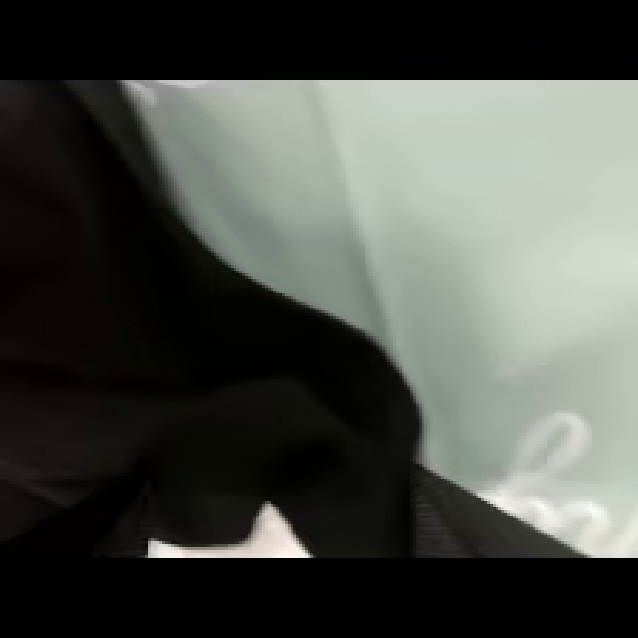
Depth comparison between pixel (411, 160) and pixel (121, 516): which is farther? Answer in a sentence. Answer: Out of pixel (411, 160) and pixel (121, 516), the one further from the camera is pixel (121, 516).
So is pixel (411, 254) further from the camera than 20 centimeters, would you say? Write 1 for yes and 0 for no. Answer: 0
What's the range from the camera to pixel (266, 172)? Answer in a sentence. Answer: The photo places pixel (266, 172) at a depth of 15.8 centimeters.
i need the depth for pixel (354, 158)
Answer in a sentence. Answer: The camera sees pixel (354, 158) at a depth of 14.5 centimeters.
